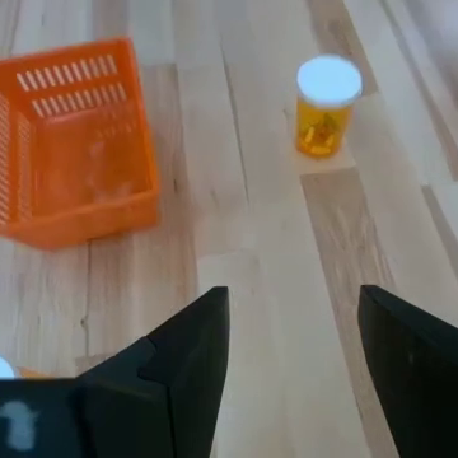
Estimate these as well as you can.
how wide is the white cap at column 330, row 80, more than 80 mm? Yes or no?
No

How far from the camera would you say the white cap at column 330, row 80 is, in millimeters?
282 mm

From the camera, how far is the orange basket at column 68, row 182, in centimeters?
32.3 cm

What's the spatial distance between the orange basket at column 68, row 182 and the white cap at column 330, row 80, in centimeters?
21.3 cm

